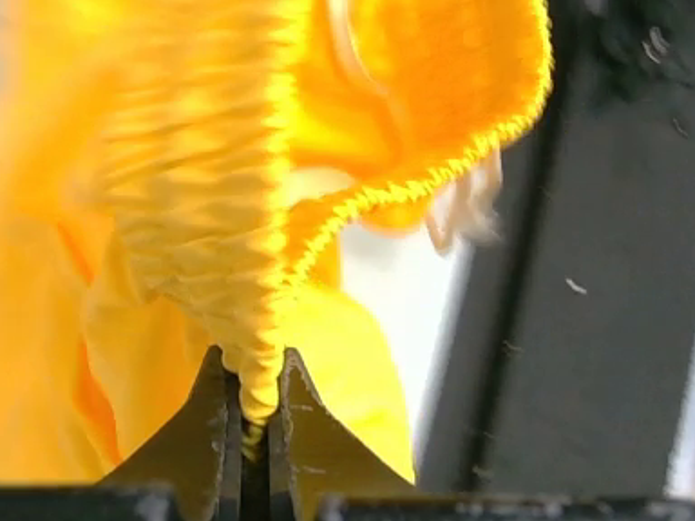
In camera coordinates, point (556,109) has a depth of 48.0 centimeters.
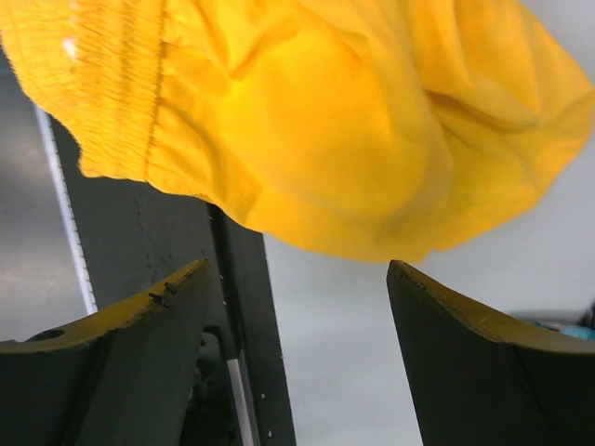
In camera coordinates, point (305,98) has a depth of 23.3 centimeters.
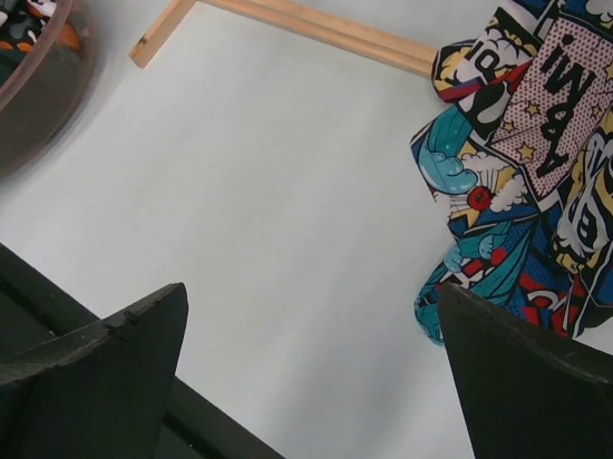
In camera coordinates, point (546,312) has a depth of 34.1 centimeters.
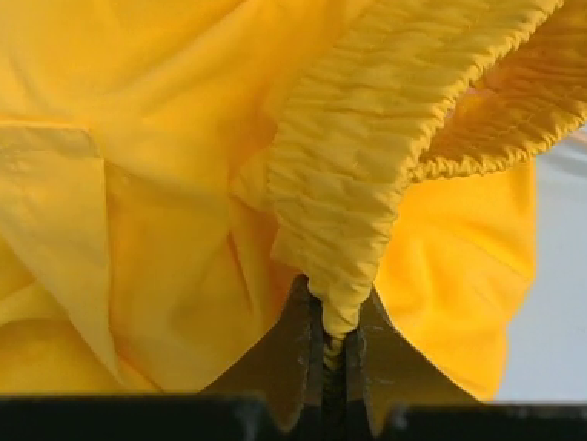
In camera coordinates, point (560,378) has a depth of 23.0 centimeters.
